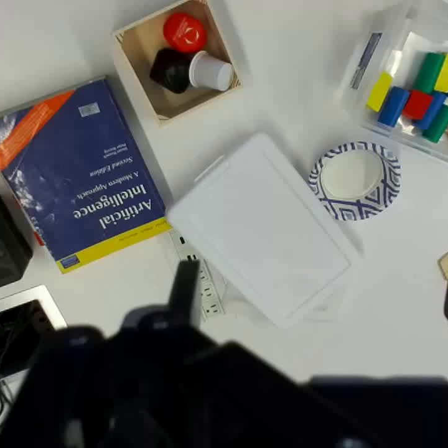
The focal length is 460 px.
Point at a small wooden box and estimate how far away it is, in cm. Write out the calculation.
Position in the image: (140, 41)
Edge pixels: (137, 78), (223, 38)
Span in pixels = sqrt((223 - 137)**2 + (78 - 38)**2) = 95 px
Actual span ~ 13.2 cm
Depth = focal length * actual span / span in pixels = 460 * 13.2 / 95 = 63.9 cm
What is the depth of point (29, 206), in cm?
64.0
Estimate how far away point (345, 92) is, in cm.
74.5
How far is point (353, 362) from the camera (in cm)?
100.8
